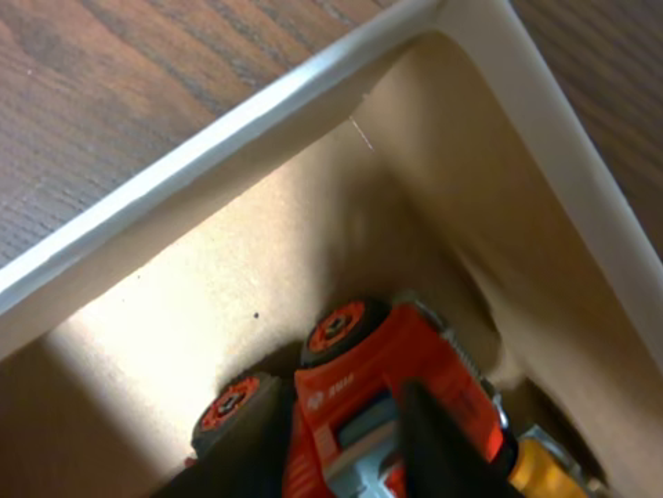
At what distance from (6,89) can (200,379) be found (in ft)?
0.375

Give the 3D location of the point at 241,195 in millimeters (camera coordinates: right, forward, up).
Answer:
(-31, 155, 18)

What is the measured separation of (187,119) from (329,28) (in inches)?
2.28

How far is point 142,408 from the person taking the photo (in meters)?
0.159

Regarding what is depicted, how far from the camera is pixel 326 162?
6.17 inches

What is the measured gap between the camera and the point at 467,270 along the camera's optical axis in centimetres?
16.1

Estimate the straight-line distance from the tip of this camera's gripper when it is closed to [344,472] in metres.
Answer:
0.014

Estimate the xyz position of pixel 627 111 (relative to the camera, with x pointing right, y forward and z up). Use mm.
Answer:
(115, 169, 53)

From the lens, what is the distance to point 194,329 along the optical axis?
158mm

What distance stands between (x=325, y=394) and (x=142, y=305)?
7.7cm

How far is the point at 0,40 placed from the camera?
0.469 ft

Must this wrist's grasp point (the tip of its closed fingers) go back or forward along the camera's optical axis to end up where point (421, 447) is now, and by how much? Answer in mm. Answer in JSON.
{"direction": "back", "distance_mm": 22}

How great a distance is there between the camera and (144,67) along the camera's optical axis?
0.487ft

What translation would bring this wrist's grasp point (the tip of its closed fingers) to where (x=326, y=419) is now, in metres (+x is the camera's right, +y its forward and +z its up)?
(-0.004, 0.016, -0.008)

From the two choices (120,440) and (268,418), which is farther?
(120,440)

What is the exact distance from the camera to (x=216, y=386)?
161 mm

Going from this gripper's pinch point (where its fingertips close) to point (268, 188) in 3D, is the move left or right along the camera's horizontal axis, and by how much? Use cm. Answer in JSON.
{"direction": "left", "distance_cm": 2.4}

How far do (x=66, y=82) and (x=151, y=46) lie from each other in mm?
29

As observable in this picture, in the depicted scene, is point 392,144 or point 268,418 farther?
point 392,144

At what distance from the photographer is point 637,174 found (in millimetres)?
173

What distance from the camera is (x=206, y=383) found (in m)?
0.161

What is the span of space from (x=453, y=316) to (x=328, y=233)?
5.7 centimetres

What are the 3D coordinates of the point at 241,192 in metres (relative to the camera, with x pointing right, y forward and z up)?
(-0.030, 0.152, 0.019)

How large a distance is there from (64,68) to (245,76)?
0.058 meters

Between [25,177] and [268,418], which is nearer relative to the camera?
[268,418]
